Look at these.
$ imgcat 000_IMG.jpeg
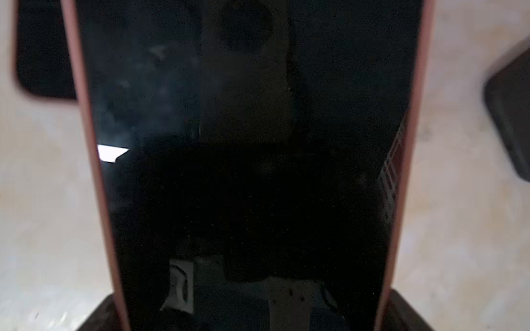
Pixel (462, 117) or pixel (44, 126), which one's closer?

Pixel (44, 126).

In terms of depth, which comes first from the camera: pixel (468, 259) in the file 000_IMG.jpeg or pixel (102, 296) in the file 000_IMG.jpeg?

Pixel (102, 296) in the file 000_IMG.jpeg.

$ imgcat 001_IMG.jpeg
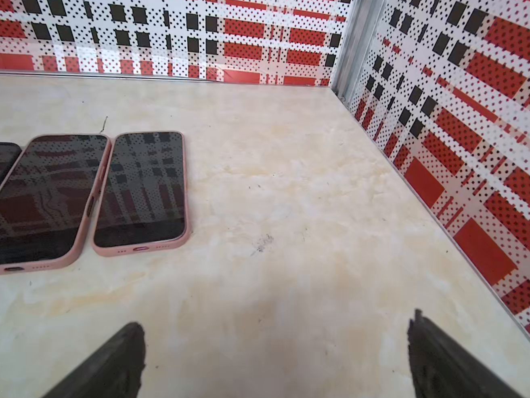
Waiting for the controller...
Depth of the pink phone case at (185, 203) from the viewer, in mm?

253 millimetres.

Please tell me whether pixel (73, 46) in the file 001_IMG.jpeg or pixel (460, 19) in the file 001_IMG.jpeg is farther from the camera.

Pixel (73, 46) in the file 001_IMG.jpeg.

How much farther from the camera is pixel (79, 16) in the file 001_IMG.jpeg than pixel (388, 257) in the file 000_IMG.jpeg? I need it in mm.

318 millimetres.

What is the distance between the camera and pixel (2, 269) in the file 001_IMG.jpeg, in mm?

200 millimetres.

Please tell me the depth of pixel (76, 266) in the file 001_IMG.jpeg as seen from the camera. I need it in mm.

214 millimetres.

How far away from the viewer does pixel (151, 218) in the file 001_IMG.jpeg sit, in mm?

238 millimetres.

